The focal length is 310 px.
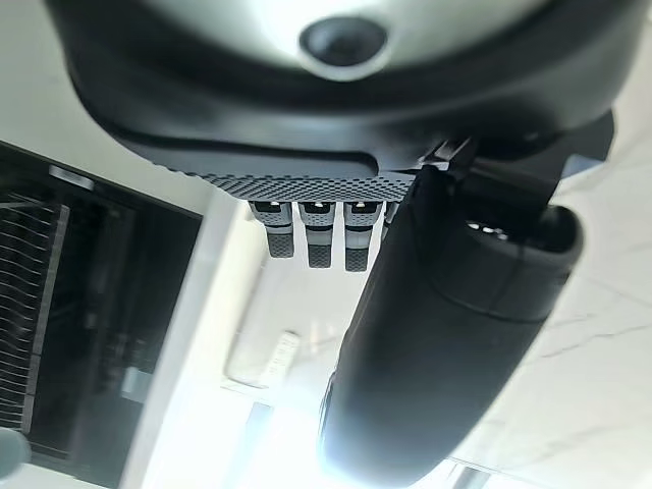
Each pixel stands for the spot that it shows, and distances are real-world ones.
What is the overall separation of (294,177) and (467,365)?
0.061 meters

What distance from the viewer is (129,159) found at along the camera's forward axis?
428 mm

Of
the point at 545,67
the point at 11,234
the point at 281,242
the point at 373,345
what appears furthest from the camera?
the point at 11,234

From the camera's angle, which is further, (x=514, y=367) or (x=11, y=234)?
(x=11, y=234)

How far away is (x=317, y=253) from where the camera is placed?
21.0cm

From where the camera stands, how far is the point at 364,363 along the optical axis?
77mm

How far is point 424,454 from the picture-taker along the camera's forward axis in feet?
0.259

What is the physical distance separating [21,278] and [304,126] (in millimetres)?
628

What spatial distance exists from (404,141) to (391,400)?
2.38 inches

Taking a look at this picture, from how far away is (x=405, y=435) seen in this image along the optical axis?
3.08 inches

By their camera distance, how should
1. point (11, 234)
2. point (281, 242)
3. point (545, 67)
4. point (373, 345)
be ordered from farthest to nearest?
point (11, 234), point (281, 242), point (373, 345), point (545, 67)

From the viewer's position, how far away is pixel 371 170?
0.071m

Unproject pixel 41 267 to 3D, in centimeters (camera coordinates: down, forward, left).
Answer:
(1.8, 46.1, 45.1)

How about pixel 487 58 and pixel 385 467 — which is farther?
pixel 385 467

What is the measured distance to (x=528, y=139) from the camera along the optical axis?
0.057 m

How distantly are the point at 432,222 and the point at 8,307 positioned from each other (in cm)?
68.2

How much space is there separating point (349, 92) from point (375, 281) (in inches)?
1.57

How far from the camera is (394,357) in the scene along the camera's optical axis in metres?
0.071

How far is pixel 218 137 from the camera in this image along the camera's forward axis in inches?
2.47

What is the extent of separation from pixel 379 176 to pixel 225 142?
3.9 centimetres

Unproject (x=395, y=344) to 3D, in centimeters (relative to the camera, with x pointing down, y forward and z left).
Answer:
(2.0, 7.0, -1.3)

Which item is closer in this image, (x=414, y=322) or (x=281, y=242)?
(x=414, y=322)

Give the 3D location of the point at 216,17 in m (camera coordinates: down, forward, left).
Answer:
(-0.035, 0.045, 0.018)
